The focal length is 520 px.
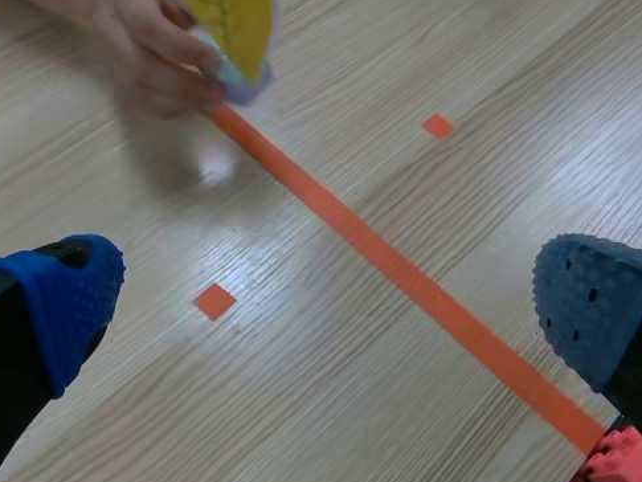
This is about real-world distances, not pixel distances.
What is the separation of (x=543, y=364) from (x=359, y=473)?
0.126 meters

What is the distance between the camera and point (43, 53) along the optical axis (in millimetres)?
420

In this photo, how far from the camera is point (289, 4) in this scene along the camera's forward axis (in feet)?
1.507

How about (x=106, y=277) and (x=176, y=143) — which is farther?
(x=176, y=143)

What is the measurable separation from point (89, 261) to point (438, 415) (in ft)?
0.813

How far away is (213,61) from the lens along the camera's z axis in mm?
309

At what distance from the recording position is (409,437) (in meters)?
0.290

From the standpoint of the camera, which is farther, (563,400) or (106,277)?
(563,400)

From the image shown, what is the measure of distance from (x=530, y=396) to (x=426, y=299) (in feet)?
0.259

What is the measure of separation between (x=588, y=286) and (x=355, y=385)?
222 millimetres

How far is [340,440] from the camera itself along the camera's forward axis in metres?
0.288

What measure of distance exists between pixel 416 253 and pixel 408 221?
24 millimetres

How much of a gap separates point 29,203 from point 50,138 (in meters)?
0.058

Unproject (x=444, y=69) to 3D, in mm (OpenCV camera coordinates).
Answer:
(99, -139, 427)

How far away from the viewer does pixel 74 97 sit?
1.307ft

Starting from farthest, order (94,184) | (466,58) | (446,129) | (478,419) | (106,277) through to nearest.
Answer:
(466,58) > (446,129) > (94,184) > (478,419) > (106,277)

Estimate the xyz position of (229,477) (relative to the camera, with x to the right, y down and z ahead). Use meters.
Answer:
(-0.049, 0.127, 0.275)

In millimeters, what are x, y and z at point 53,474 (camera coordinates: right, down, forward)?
(-144, 126, 270)

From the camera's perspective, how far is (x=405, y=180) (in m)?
0.373

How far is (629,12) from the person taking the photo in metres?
0.468

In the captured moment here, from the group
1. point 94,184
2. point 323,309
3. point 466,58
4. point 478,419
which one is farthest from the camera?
point 466,58

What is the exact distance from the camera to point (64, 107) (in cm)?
39.3
